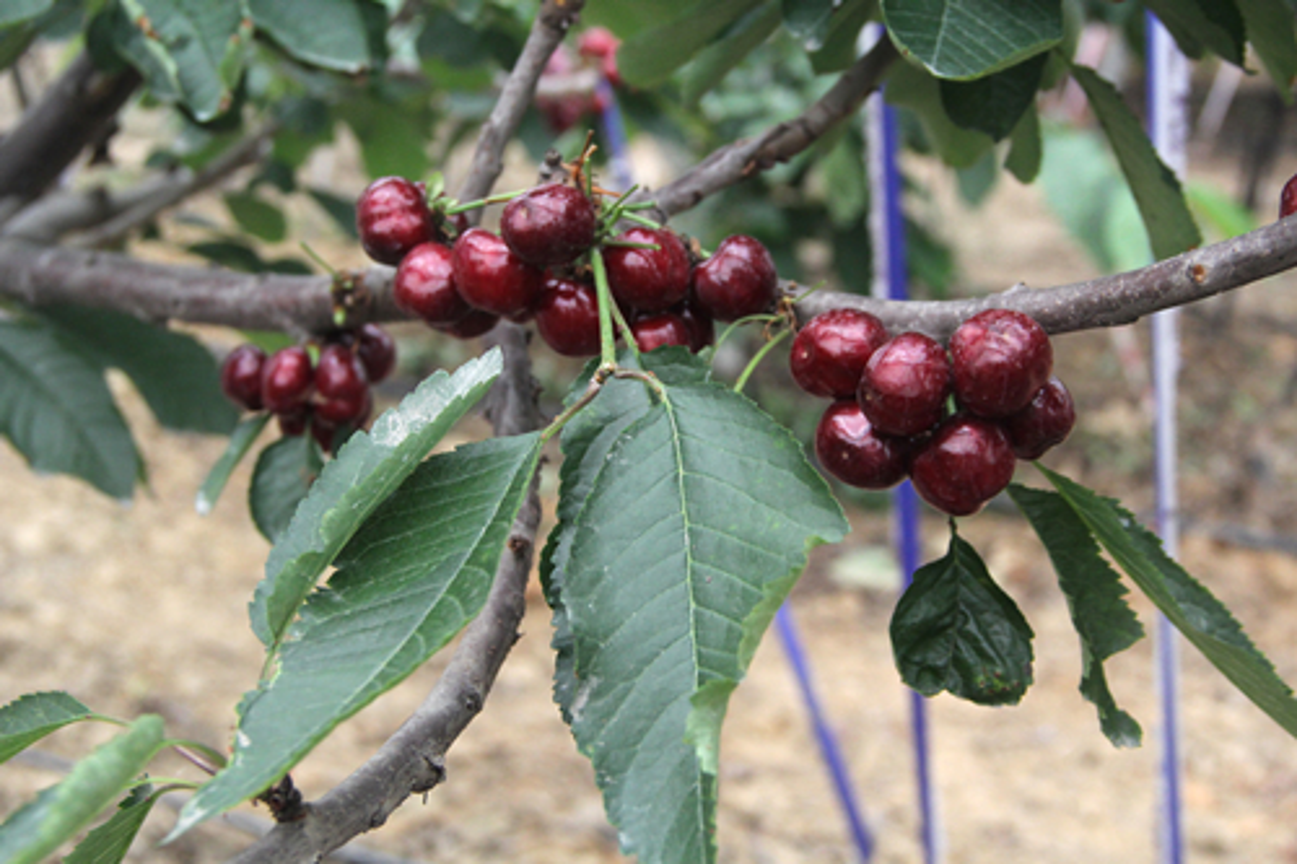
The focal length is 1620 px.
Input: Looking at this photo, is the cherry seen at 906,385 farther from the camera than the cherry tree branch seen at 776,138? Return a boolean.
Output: false
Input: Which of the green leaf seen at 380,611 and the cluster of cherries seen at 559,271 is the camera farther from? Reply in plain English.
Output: Out of the green leaf seen at 380,611 and the cluster of cherries seen at 559,271, the one further from the camera is the cluster of cherries.
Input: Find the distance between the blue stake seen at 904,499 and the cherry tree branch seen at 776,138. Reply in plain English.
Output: The estimated distance from the cherry tree branch seen at 776,138 to the blue stake seen at 904,499 is 0.374 m.
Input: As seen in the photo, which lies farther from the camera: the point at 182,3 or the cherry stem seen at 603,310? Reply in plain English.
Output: Of the pair the point at 182,3 and the cherry stem seen at 603,310, the one farther out is the point at 182,3.
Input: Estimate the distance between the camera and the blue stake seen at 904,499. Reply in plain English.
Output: From the lens, the blue stake seen at 904,499 is about 0.856 m away.
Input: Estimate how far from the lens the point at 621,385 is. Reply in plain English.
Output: The z-distance from the camera to the point at 621,385 is 0.402 m.
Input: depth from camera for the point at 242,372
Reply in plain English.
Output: The point at 242,372 is at a depth of 0.567 m.
